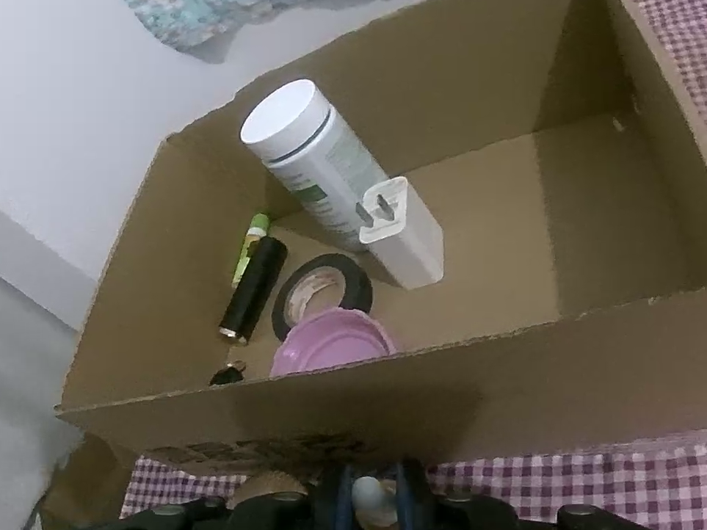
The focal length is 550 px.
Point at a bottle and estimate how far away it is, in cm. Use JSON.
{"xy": [294, 130], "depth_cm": 26.8}
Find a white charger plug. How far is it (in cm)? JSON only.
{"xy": [404, 236], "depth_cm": 27.4}
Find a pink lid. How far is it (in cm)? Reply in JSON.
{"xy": [339, 335], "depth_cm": 28.9}
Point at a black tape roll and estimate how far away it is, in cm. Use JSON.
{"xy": [318, 273], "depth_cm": 33.8}
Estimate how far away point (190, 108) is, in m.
1.011
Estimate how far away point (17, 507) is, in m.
1.012
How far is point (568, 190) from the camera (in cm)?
28.6
